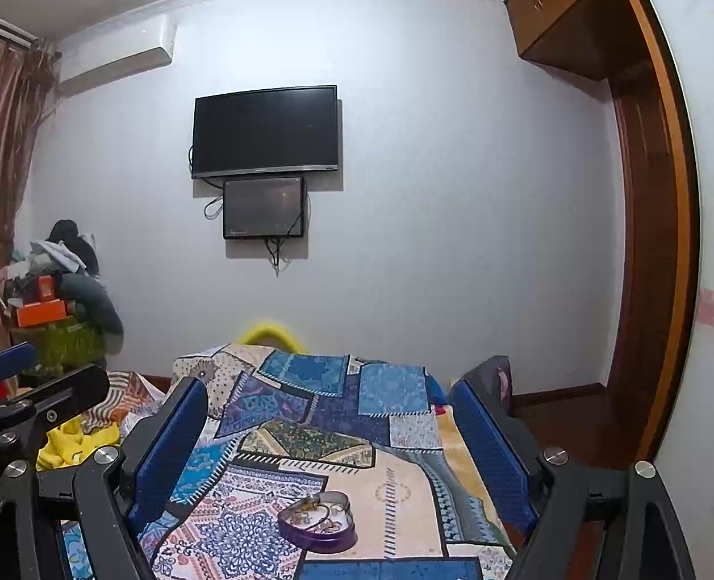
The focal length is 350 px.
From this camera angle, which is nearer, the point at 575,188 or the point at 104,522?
the point at 104,522

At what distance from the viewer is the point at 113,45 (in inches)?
51.21

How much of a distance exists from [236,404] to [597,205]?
6.982 feet

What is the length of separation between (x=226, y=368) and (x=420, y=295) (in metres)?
1.103

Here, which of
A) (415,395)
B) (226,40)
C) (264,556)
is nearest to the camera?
(264,556)

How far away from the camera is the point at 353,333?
5.761 ft

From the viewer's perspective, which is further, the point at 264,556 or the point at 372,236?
the point at 372,236

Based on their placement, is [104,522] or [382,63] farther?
[382,63]

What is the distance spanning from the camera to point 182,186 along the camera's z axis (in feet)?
5.269

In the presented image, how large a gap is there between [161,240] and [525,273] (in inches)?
76.84

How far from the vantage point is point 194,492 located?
0.422m

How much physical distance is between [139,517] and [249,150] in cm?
169.1

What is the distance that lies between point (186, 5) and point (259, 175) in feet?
4.354

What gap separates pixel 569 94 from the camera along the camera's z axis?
1.606 meters

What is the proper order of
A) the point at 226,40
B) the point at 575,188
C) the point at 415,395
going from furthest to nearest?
the point at 575,188
the point at 226,40
the point at 415,395

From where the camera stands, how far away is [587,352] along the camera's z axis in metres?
1.852

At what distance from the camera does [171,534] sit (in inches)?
12.27

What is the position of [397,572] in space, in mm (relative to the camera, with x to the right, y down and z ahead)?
(53, 312, 295)

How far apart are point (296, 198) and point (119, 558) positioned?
5.306 ft

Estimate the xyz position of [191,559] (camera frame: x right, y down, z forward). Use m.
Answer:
(-0.183, 0.314, 0.282)

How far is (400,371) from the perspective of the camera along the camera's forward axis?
3.351 ft

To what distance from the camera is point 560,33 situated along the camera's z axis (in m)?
1.196

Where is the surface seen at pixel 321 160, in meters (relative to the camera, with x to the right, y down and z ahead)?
(-0.160, -0.605, 1.558)
